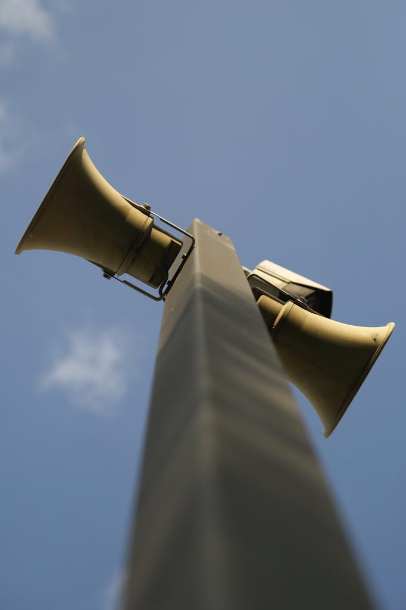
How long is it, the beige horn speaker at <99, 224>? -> ~1.0 ft
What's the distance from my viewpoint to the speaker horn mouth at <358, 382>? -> ~6.8 ft
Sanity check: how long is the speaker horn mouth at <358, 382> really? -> ~1.0 ft
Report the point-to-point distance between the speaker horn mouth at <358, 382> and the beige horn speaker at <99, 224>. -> ~2.2 ft
